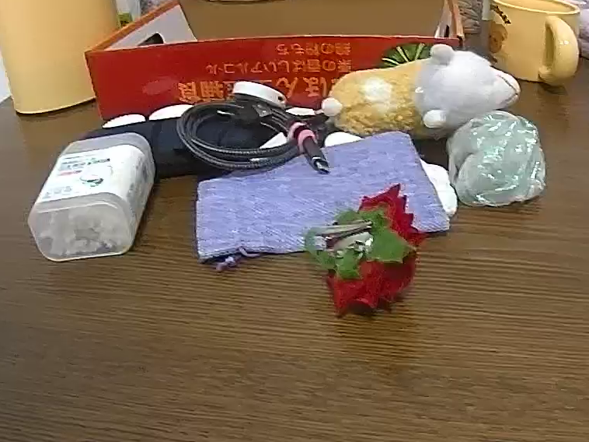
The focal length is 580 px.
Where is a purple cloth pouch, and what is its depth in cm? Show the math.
Location: (297, 205)
Edges: (195, 213), (431, 180)
Span in the image = sqrt((431 - 195)^2 + (213 - 180)^2) = 238 px
Actual span: about 14.2 cm
Distance from the camera = focal length * actual span / span in the image = 580 * 14.2 / 238 = 34.6 cm
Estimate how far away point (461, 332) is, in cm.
26.5
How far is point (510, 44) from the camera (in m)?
0.50
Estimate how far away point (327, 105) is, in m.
0.38
